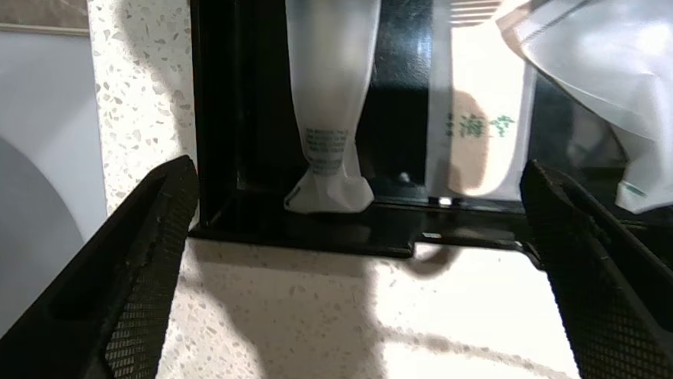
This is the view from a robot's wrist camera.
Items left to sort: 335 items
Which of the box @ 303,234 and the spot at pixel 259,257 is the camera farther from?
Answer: the spot at pixel 259,257
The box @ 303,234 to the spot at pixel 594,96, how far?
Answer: 4.3 inches
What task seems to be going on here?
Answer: Picking or sorting plastic-wrapped items
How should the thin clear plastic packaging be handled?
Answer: Gently, with a light grip
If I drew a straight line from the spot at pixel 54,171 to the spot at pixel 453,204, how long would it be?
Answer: 17.7 inches
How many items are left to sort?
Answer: There are 335 items left to sort.
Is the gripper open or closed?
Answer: Open
